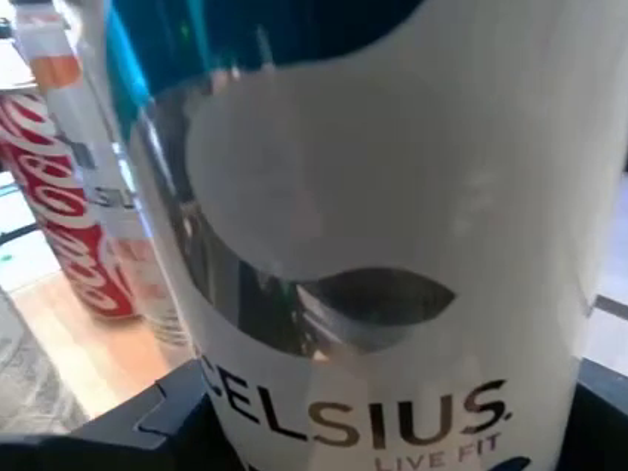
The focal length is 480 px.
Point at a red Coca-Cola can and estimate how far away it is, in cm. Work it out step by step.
Pixel: (33, 153)
Edges: (1, 94), (127, 316)
Apparent size = √((127 - 1)² + (316 - 94)²) = 255 px
Actual size ≈ 11.4 cm
Depth = focal length · actual size / apparent size = 480 · 11.4 / 255 = 21.5 cm
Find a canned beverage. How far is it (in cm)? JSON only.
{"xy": [375, 141], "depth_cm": 4.1}
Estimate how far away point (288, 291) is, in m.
0.049
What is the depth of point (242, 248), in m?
0.049
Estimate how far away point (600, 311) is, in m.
1.696
